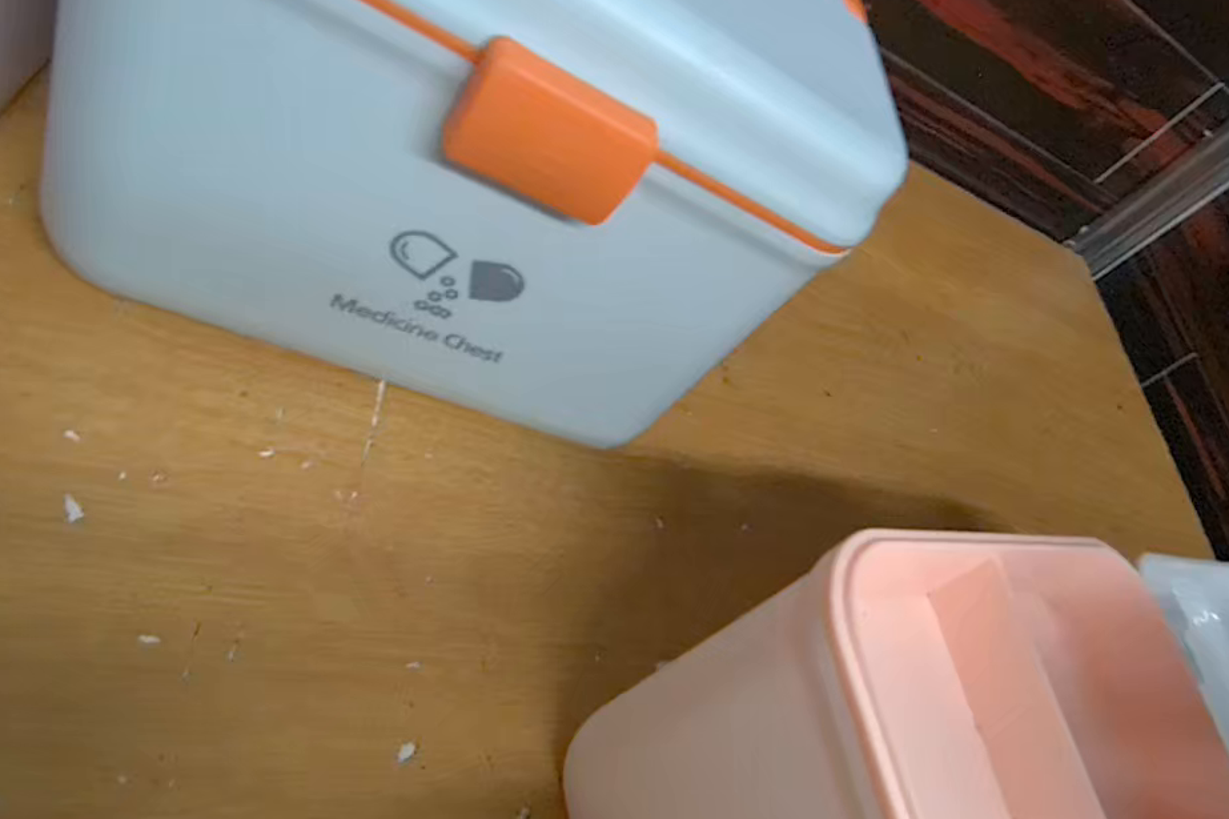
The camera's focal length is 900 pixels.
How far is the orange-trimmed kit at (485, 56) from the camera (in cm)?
23.0
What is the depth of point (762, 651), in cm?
20.9
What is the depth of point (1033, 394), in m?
0.628
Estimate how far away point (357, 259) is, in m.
0.255
